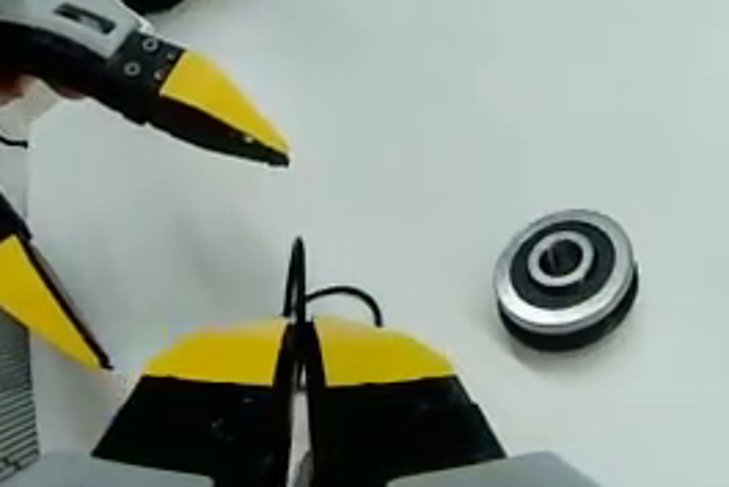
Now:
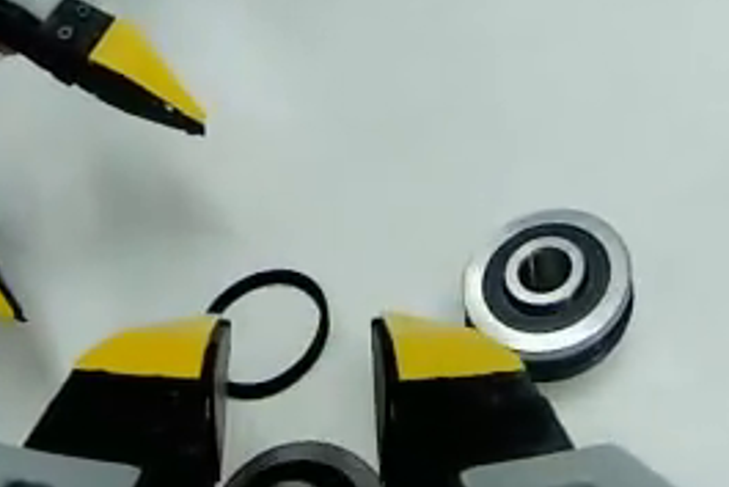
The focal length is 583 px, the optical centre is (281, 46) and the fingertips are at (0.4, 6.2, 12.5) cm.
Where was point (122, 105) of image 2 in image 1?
[197, 141]
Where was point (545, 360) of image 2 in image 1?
[561, 332]
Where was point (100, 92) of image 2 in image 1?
[174, 129]
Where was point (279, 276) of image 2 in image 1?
[337, 290]
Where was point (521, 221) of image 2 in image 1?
[541, 220]
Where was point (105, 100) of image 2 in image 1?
[180, 137]
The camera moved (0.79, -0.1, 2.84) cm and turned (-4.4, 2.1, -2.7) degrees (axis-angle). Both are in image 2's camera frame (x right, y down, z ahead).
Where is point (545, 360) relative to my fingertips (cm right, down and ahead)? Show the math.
Same point in image 1: (561, 332)
Lens distortion: significant, but it mostly cancels in the depth
Without the rotation = (561, 332) rotated by (4.4, -2.1, 2.7) degrees = (514, 286)
Shift in y = 286 - 360 = -74 px
Pixels from centre = 286 - 46 = 240 px
Depth = (focal length * move down - pixels from centre * move ahead) / shift = (583 * (-0.1) - 240 * 2.84) / (-74) = (-58.3 - 681.6) / (-74) = -739.9 / (-74) = 10.0 cm
Right of the camera ~ 5.5 cm
Down from the camera ~ 6.6 cm
Offset = (right, down, depth) - fingertips = (5.5, 6.6, 10.0) - (0.4, 6.2, 12.5) = (5.1, 0.4, -2.5) cm
Between the fingers? no
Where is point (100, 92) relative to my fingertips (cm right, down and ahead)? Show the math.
Same point in image 1: (174, 129)
Lens distortion: too large to triangulate
Estimated depth ~ 20.5 cm
Right of the camera ~ -6.6 cm
Down from the camera ~ 1.7 cm
Offset = (right, down, depth) - fingertips = (-6.6, 1.7, 20.5) - (0.4, 6.2, 12.5) = (-7.0, -4.5, 8.0) cm
Between the fingers? no
